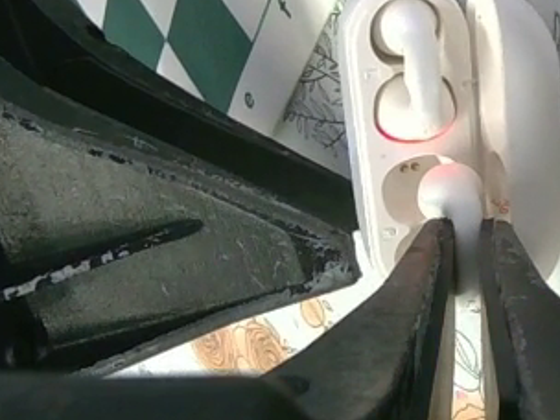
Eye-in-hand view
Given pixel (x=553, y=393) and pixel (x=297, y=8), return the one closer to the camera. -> pixel (x=553, y=393)
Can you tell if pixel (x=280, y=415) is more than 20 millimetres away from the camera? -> Yes.
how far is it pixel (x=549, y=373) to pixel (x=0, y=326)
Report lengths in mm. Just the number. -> 134
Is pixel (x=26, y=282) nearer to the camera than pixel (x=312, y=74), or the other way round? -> pixel (x=26, y=282)
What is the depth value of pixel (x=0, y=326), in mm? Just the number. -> 183
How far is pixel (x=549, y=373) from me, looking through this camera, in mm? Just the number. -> 77
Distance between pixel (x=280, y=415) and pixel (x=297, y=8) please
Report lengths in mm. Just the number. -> 181
